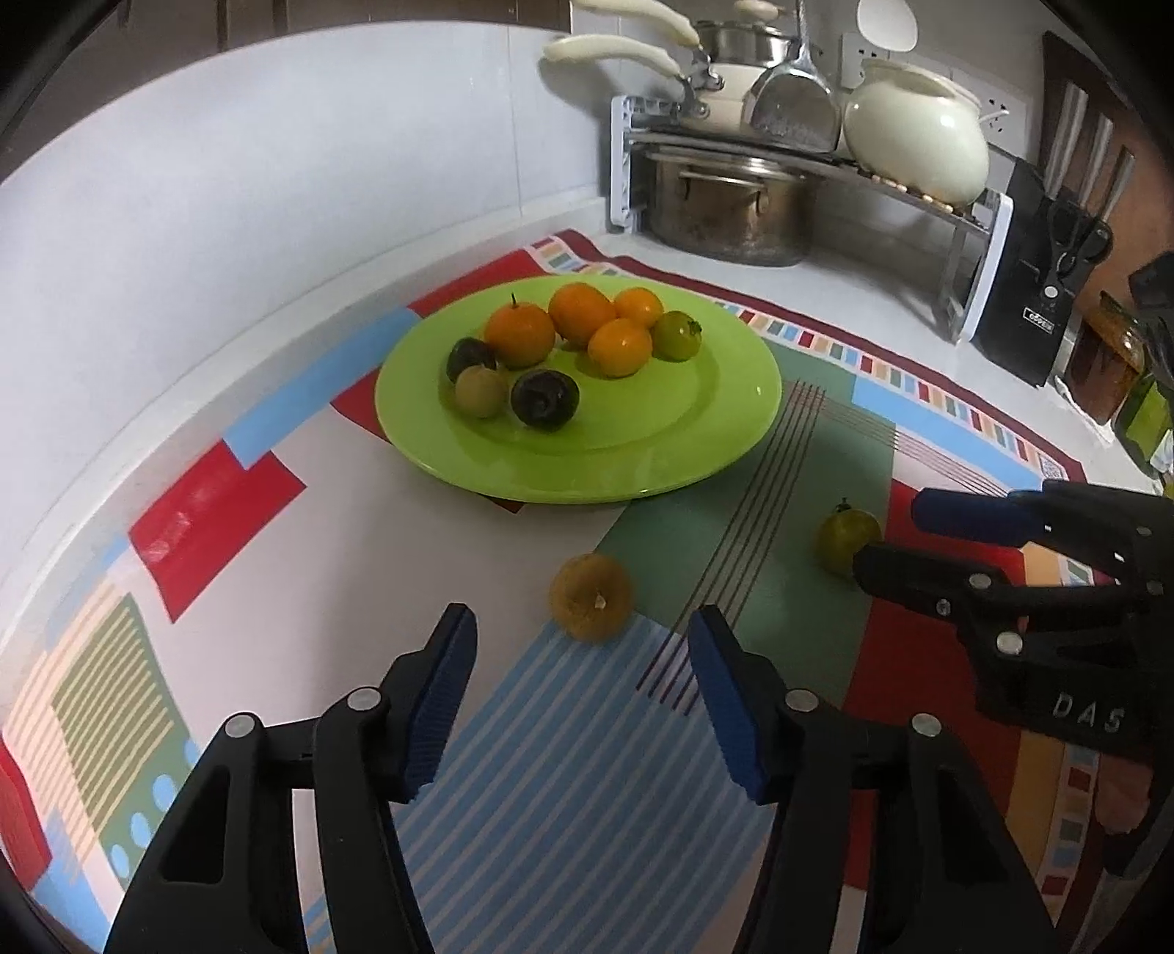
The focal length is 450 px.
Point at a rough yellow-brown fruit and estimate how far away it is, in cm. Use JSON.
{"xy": [592, 596], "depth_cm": 13.8}
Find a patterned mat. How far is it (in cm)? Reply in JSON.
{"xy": [220, 514], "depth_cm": 18.6}
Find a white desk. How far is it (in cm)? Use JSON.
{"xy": [844, 287], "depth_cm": 37.9}
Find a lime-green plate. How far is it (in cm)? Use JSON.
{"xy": [588, 456], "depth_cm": 19.4}
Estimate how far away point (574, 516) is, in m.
0.187
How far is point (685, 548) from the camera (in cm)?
17.5
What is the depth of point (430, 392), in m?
0.223
